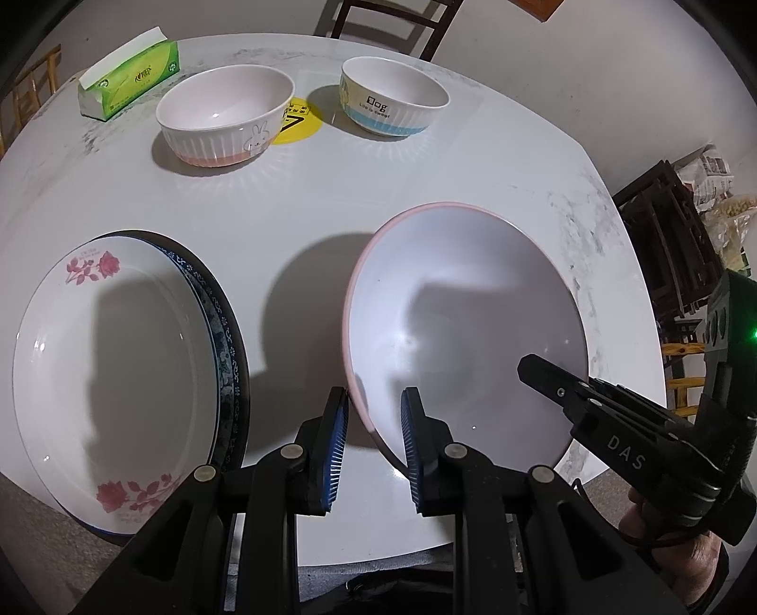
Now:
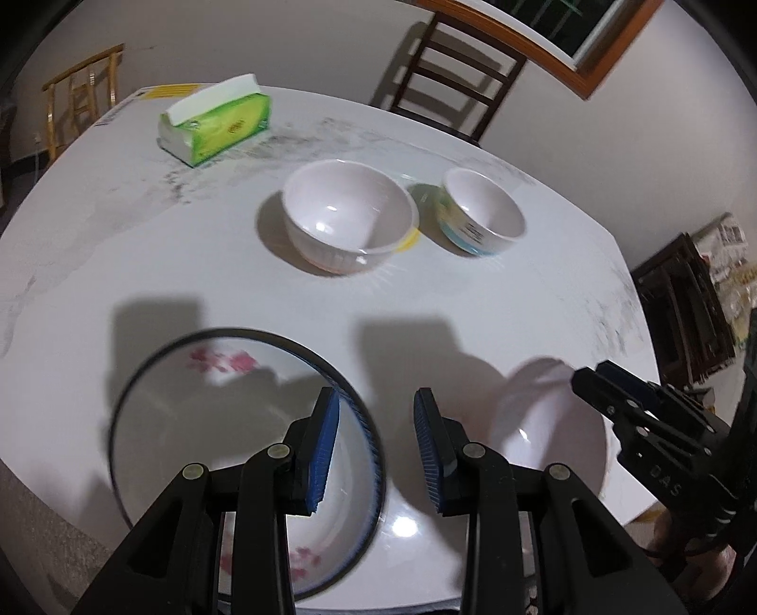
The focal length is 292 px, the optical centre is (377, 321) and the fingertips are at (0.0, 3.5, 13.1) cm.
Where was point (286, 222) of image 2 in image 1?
[163, 129]
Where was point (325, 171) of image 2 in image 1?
[205, 78]
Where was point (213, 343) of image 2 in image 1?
[83, 250]
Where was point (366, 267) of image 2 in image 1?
[252, 155]
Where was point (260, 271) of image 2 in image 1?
[150, 186]
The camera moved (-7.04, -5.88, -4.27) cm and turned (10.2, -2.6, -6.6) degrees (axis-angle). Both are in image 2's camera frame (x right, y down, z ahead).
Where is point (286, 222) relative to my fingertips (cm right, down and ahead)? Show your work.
In image 1: (163, 129)
Lens distortion: too large to triangulate
Depth: about 21.2 cm
Right of the camera: about -7.1 cm
Down from the camera: about -7.8 cm
From the fingertips = (right, down, depth) - fingertips = (-7.1, -7.8, 21.2) - (0.0, 3.5, 13.1) = (-7.1, -11.3, 8.1) cm
Between the fingers? no
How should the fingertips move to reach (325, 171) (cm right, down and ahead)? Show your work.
In image 1: (205, 78)
Lens distortion: too large to triangulate
Depth: about 24.4 cm
Right of the camera: about -4.9 cm
Down from the camera: about -14.1 cm
From the fingertips = (right, down, depth) - fingertips = (-4.9, -14.1, 24.4) - (0.0, 3.5, 13.1) = (-4.9, -17.6, 11.3) cm
Between the fingers? no
